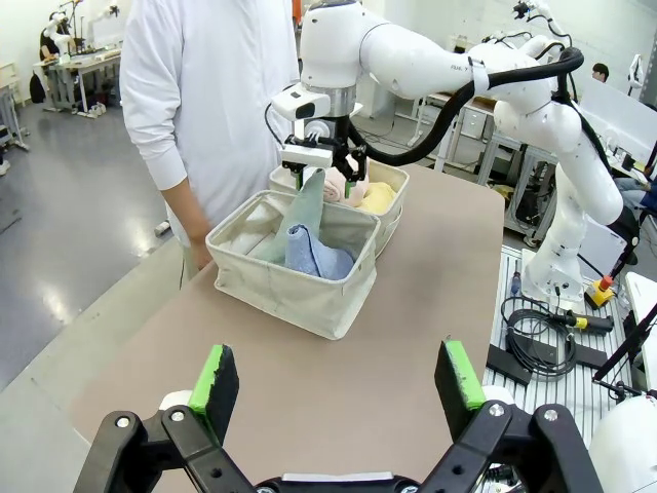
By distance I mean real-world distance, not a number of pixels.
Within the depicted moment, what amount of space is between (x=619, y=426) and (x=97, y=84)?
5488mm

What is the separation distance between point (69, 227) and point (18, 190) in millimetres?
1066

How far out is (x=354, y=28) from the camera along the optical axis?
45.3 cm

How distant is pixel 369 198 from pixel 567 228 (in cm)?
57.0

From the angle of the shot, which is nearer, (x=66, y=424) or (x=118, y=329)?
(x=66, y=424)

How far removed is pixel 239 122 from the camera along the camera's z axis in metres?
0.788

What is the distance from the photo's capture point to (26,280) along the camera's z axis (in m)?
1.753

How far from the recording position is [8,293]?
165.4cm

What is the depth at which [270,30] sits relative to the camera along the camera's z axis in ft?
2.449

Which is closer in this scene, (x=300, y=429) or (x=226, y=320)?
(x=300, y=429)

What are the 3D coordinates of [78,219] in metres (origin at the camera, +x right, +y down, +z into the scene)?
(-1.782, -0.229, 2.247)

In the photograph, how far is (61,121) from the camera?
3.639m

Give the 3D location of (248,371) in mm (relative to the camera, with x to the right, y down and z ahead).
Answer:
(-130, 199, 586)

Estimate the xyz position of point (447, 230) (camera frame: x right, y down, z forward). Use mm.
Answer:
(315, -54, 944)

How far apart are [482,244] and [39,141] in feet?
14.862

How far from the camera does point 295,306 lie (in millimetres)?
645

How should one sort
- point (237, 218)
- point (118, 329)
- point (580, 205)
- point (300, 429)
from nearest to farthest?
point (300, 429), point (237, 218), point (580, 205), point (118, 329)

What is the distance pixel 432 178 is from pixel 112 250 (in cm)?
191.1

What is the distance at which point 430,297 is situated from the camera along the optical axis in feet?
2.478

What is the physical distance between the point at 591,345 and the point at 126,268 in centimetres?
221.0

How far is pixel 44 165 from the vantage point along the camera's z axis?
9.256ft

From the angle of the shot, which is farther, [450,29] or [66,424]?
[450,29]

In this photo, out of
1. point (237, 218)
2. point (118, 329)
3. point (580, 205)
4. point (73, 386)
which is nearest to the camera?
point (237, 218)
